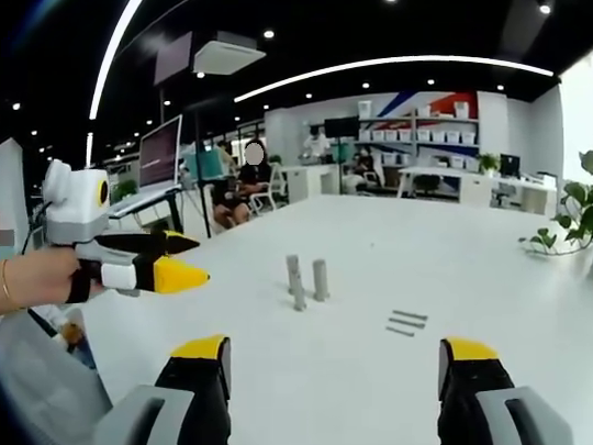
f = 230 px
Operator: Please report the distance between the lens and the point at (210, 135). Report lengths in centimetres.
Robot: 184.0 cm
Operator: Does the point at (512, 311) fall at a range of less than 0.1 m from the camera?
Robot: No
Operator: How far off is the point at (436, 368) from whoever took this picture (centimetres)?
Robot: 18.3 cm
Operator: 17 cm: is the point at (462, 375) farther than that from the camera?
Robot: No
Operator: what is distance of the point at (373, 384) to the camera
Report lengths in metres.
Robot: 0.187 m
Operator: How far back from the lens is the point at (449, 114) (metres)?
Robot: 4.000 m
